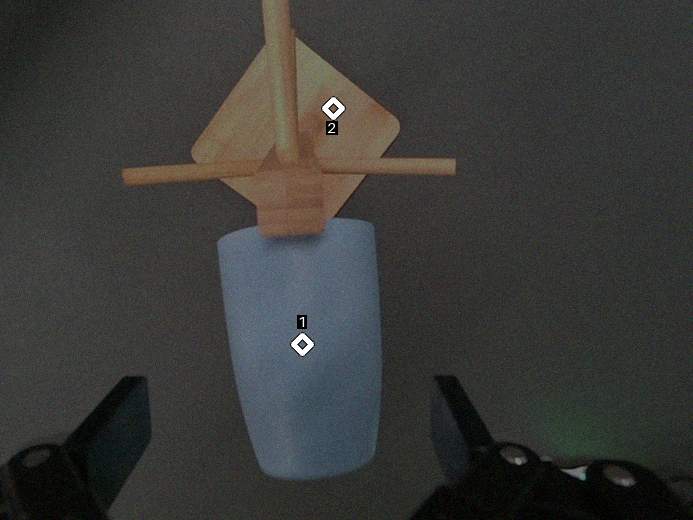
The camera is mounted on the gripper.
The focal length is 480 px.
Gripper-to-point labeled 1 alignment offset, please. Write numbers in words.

Right: seven millimetres / up: four millimetres.

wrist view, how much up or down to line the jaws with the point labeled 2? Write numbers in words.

Up: one hundred thirty-seven millimetres.

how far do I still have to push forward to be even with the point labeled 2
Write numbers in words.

Three hundred fifty-five millimetres.

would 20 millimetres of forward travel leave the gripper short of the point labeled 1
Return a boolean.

True

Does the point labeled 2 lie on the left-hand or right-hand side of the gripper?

Right.

